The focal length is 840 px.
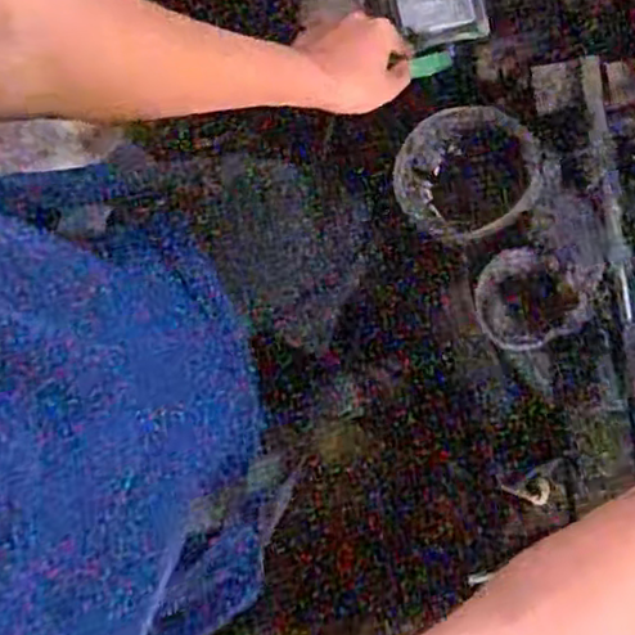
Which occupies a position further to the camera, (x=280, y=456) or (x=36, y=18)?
(x=280, y=456)

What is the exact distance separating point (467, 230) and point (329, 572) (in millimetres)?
288

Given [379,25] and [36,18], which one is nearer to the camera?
[36,18]

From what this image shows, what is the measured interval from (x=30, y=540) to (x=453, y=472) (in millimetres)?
306

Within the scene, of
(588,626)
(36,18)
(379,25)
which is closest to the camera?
(588,626)

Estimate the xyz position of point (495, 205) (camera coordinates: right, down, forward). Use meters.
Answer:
(0.154, -0.097, 0.704)

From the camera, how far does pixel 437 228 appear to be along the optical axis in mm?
721

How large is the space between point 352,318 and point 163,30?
0.329 m

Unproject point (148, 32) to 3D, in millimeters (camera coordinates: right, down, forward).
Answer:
(-92, -159, 469)

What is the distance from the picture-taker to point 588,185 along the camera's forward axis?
26.40 inches

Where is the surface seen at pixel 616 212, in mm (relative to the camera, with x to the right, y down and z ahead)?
(247, -86, 663)

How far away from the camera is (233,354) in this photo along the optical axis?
2.352 feet

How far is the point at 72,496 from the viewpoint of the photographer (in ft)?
2.117

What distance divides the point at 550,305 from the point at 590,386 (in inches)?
2.90

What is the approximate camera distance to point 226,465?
69.5 centimetres

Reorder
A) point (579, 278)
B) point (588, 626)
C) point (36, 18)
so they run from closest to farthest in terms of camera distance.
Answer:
point (588, 626) → point (36, 18) → point (579, 278)

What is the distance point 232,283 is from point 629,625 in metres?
0.454

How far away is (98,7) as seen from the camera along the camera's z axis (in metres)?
0.444

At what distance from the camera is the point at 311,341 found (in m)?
0.733

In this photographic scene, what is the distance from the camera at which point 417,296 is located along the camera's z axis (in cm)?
73.1

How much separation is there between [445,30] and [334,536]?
1.459 feet

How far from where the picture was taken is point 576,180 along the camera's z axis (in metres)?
0.675

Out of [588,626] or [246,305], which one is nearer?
[588,626]
